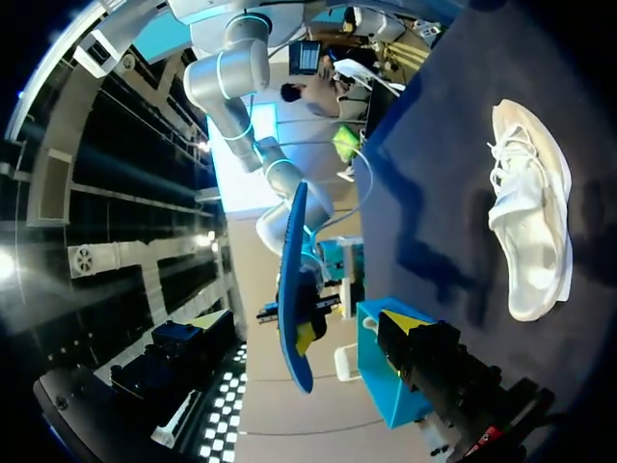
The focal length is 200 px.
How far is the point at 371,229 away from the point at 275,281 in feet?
6.050

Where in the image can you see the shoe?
(530, 226)

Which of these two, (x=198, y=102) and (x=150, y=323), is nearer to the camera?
(x=198, y=102)

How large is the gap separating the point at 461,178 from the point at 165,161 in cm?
576.9

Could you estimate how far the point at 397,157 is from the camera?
1.858 ft

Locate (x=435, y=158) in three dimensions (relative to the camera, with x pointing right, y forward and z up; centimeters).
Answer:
(30.5, 38.7, 18.4)

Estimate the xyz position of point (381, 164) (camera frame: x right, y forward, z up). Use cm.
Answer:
(28.0, 69.4, 26.9)

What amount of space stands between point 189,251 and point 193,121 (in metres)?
4.050

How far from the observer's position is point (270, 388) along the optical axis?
6.094 feet

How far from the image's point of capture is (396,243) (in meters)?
0.648

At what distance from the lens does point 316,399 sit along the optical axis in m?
1.655

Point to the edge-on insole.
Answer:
(293, 281)

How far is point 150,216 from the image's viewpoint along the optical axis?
12.208 ft

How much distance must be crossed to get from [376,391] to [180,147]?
21.057 ft

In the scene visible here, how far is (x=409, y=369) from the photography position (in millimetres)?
59

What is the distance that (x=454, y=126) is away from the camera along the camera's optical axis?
0.955 feet

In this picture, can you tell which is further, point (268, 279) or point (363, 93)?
point (268, 279)

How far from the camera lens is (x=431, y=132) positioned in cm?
37.5
